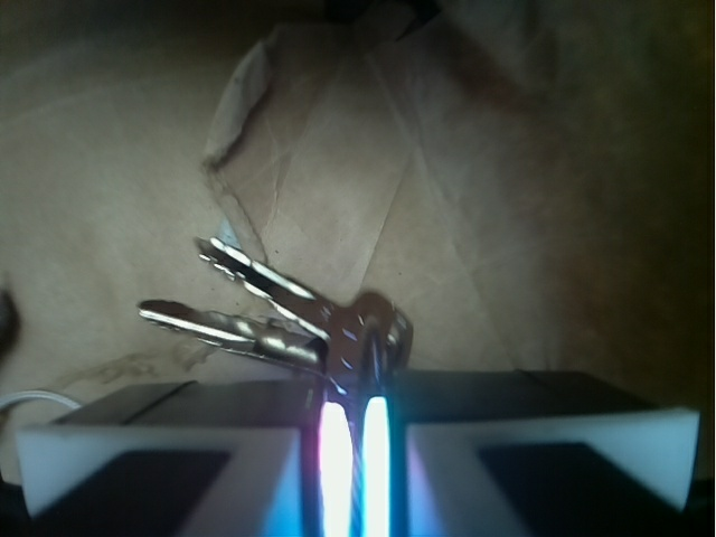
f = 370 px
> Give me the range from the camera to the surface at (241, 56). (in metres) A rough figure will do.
about 0.09 m
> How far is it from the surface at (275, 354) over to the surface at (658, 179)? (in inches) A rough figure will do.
about 4 in
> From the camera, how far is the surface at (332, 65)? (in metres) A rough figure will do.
about 0.09 m
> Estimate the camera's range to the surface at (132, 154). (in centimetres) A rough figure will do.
about 8 cm
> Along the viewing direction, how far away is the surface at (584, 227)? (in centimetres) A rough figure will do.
about 9 cm
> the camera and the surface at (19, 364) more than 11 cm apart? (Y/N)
N
